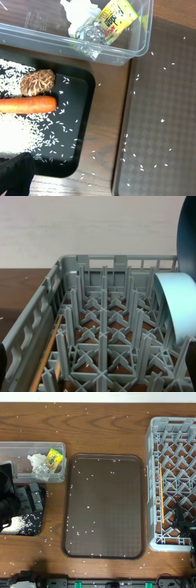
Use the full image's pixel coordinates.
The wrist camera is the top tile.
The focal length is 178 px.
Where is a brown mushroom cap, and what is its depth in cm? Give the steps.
Location: (36, 81)
Endpoints: (20, 87), (55, 78)
Apparent size = sqrt((55 - 20)^2 + (87 - 78)^2) = 36 px
Real size ≈ 6.0 cm
Distance from the camera = focal length * real size / apparent size = 178 * 6.0 / 36 = 29.7 cm
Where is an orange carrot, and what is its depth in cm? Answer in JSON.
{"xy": [14, 104], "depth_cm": 29.5}
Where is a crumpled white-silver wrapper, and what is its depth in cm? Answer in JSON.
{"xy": [81, 24], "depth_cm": 32.5}
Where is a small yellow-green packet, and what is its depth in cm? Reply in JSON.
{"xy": [117, 15], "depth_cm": 33.3}
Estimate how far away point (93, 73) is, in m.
0.356
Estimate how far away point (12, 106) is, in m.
0.294
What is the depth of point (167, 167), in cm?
36.6
